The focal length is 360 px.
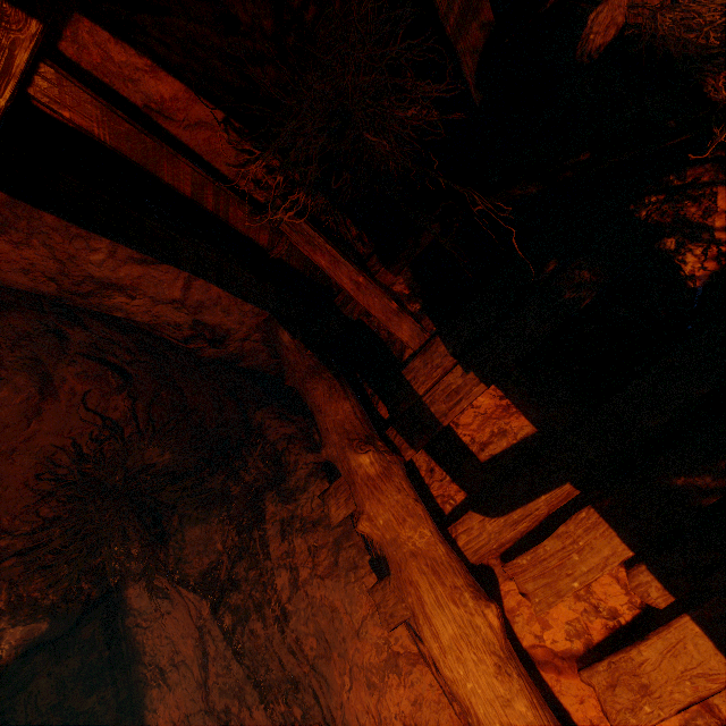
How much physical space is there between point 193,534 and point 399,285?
9.77 ft

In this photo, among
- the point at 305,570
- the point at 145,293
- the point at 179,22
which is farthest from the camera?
the point at 305,570

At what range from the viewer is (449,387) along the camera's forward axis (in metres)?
2.33

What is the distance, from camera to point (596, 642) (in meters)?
1.74

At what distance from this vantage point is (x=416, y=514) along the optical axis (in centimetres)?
200

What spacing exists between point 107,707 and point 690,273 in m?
5.92

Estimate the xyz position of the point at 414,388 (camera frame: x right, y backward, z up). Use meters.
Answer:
(0.35, -2.47, -0.17)

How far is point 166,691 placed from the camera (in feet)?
11.6

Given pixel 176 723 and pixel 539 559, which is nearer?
pixel 539 559

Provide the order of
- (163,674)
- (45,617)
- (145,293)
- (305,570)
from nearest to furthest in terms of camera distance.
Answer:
(145,293) → (305,570) → (45,617) → (163,674)

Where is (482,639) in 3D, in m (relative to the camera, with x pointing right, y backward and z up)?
(0.55, -1.66, -1.26)

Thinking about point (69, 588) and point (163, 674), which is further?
point (163, 674)

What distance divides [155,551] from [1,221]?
2219 millimetres

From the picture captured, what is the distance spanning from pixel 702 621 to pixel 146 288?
11.3ft

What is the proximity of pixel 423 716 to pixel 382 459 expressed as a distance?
1.51 metres

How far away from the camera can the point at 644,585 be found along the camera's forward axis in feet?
5.25

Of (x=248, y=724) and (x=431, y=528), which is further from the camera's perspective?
(x=248, y=724)

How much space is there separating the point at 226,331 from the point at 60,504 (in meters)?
1.92

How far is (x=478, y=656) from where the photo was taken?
1.62 metres

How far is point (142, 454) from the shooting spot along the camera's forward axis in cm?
319

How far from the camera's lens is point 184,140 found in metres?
2.04

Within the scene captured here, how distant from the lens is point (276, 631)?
2930 mm

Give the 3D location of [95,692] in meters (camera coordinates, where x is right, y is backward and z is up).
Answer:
(-2.57, -3.50, -3.17)
